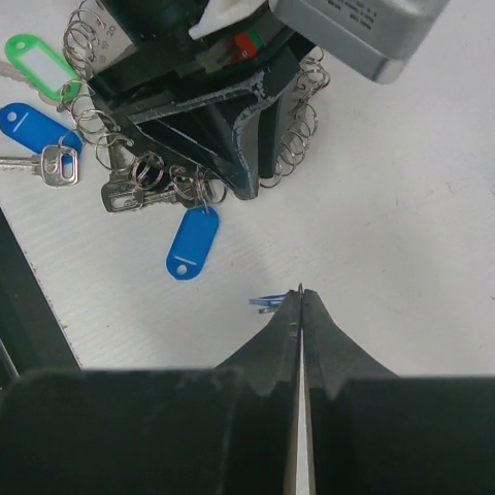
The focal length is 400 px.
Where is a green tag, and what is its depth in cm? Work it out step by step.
Pixel: (28, 52)
Edges: (12, 37), (62, 85)
Size in the image = √((62 - 12)² + (85 - 37)²) = 69 px
Physical size ≈ 3.9 cm
Distance = focal length · physical size / size in the image = 400 · 3.9 / 69 = 22.6 cm
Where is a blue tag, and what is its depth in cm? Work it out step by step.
Pixel: (199, 226)
Edges: (178, 280), (206, 210)
Size in the image = √((206 - 178)² + (280 - 210)²) = 75 px
Physical size ≈ 4.6 cm
Distance = focal length · physical size / size in the image = 400 · 4.6 / 75 = 24.5 cm
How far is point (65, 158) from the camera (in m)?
0.236
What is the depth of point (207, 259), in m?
0.248
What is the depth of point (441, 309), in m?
0.278
